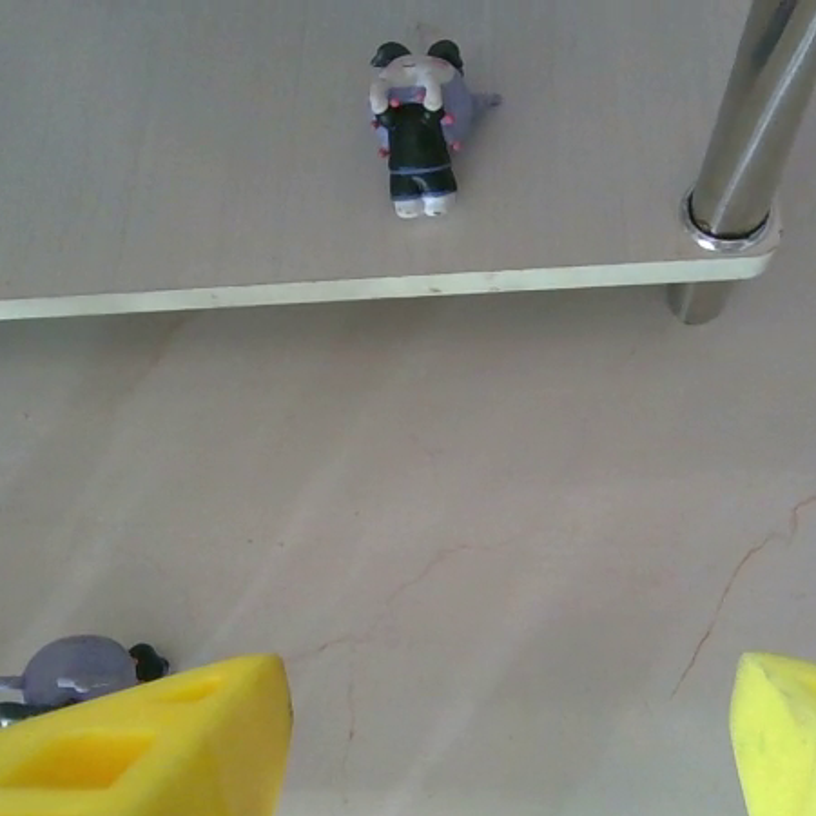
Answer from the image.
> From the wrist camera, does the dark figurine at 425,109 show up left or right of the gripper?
Looks like left.
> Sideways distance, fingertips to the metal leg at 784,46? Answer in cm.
Maybe 6.7 cm right.
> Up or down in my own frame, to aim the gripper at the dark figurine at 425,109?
Shift up.
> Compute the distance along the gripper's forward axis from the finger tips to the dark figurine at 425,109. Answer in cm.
The dark figurine at 425,109 is 18.8 cm ahead.
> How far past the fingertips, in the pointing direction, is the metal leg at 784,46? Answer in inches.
5.1 in ahead.
